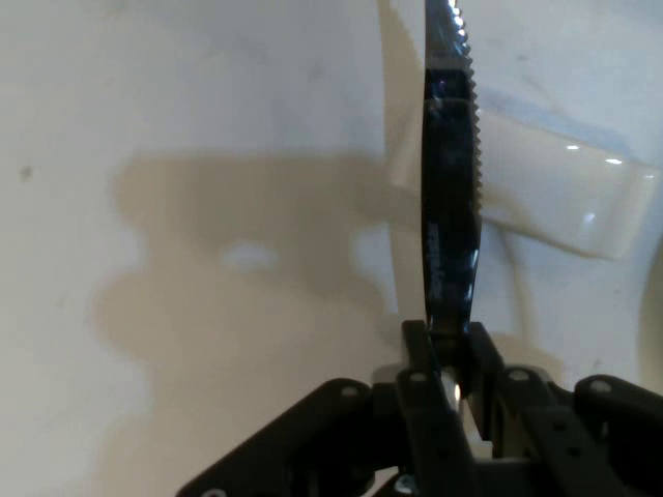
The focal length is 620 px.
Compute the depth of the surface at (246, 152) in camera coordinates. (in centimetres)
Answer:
around 21.7 centimetres
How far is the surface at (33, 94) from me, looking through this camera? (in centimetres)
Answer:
around 22.1 centimetres
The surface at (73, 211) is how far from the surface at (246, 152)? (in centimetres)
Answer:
around 6.6 centimetres
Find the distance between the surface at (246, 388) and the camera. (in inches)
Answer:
around 9.0 inches
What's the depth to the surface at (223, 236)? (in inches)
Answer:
around 8.7 inches
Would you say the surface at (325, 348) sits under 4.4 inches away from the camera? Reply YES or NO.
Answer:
NO
